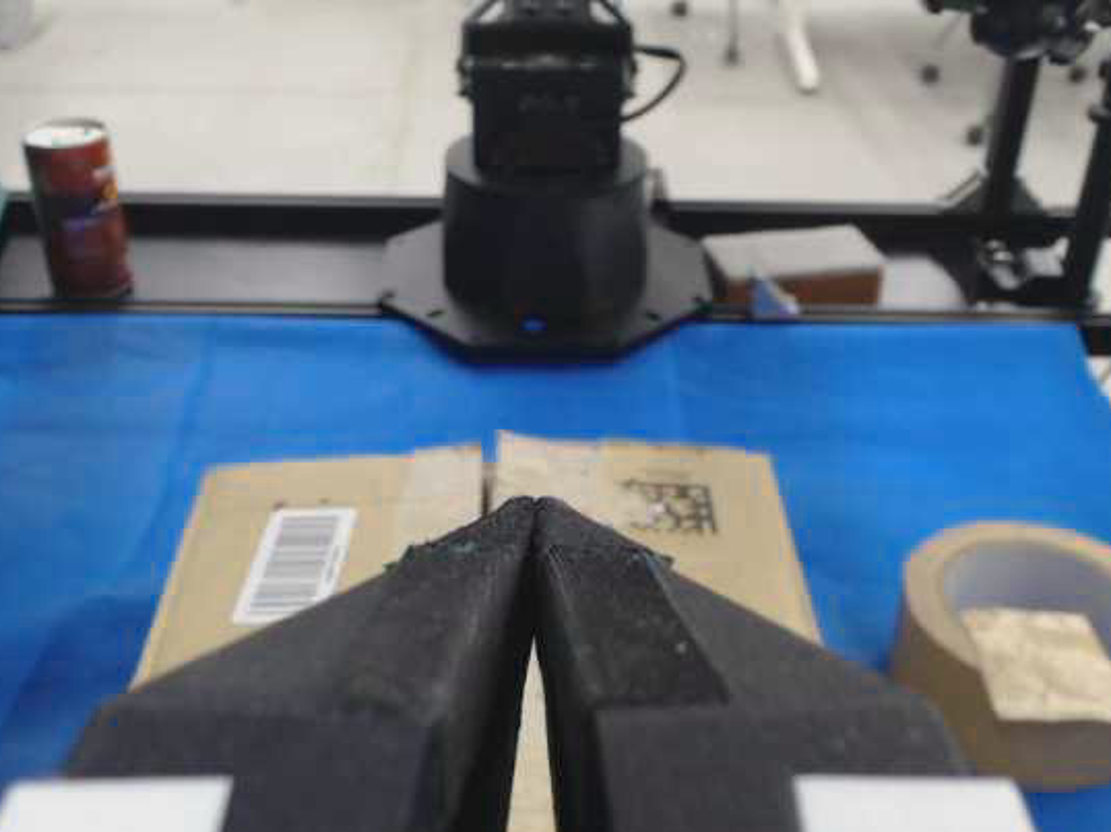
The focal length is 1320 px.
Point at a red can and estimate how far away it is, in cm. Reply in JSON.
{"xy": [79, 205], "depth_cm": 85.9}
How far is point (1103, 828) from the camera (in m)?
0.471
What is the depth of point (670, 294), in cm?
81.4
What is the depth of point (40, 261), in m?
0.928
